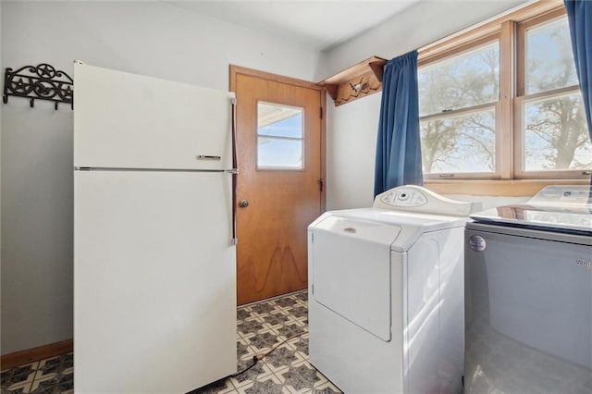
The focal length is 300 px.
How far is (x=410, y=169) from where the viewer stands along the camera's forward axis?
225cm

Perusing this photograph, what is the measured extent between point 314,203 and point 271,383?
1.83 metres

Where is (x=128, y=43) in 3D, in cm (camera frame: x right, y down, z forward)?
(-125, -115, 222)

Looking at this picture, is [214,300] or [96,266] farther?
[214,300]

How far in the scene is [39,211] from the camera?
6.43 feet

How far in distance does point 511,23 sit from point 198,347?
104 inches

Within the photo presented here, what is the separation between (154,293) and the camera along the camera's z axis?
1.49 metres

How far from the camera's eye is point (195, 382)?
5.29 ft

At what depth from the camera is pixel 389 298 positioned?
1.33m

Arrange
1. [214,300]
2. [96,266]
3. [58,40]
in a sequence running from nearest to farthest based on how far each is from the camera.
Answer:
1. [96,266]
2. [214,300]
3. [58,40]

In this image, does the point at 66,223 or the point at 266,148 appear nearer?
the point at 66,223

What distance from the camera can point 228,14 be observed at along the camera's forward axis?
2506 mm

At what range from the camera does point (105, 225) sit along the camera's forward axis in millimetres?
1376

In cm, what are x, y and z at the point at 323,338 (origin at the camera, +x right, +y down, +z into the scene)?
(16, 84, 175)

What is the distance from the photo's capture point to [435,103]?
2.32 meters

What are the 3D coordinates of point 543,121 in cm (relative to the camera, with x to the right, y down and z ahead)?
(146, -44, 175)

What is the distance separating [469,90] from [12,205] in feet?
10.3

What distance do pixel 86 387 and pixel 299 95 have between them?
2767mm

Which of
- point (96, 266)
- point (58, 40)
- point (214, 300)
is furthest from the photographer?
point (58, 40)

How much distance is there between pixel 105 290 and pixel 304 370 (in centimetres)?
122

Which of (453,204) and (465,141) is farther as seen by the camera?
(465,141)

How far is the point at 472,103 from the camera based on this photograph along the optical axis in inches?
81.9

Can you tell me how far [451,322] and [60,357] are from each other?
246 centimetres
